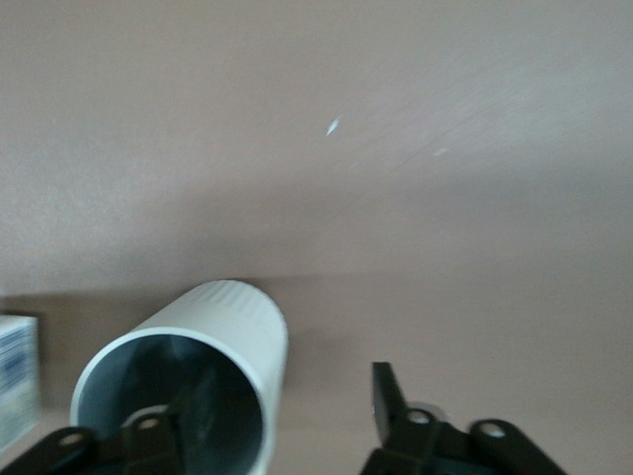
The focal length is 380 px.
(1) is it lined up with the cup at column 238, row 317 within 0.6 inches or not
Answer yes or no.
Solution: No
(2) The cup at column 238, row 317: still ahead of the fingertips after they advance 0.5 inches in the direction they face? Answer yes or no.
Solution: Yes
